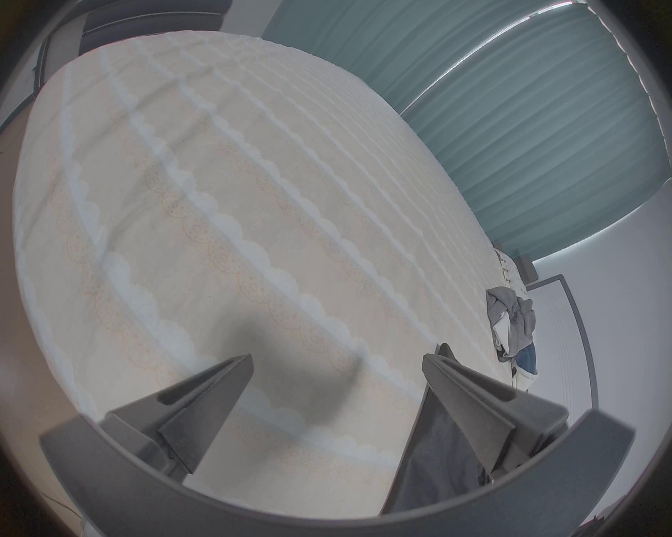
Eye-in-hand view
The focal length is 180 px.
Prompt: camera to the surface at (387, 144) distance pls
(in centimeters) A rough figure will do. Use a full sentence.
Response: The surface at (387, 144) is at a depth of 42cm.

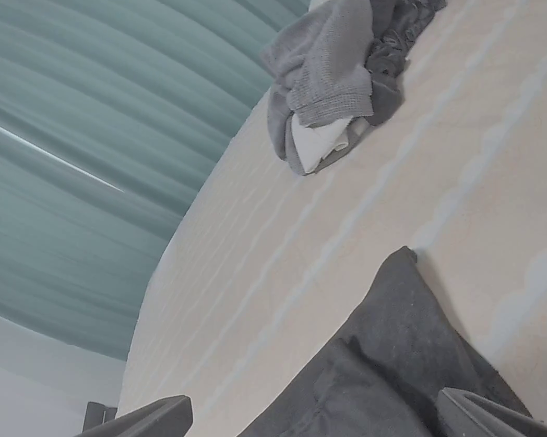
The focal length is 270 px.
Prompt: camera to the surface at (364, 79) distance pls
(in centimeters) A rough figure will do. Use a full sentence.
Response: The surface at (364, 79) is at a depth of 25cm.

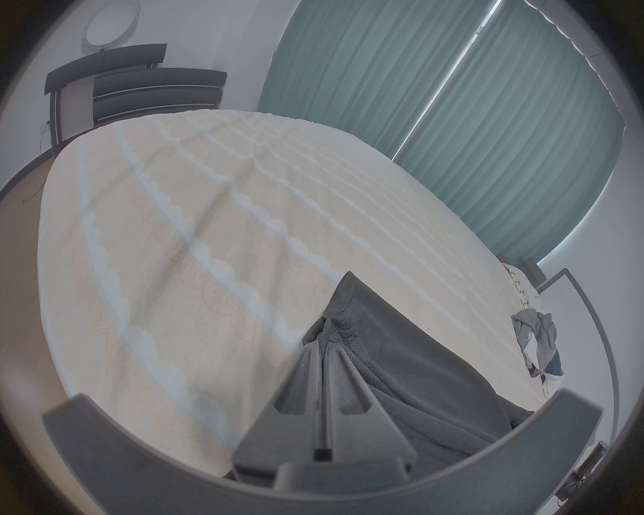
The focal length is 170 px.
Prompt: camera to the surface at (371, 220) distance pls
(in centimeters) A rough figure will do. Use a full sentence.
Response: The surface at (371, 220) is at a depth of 29cm.

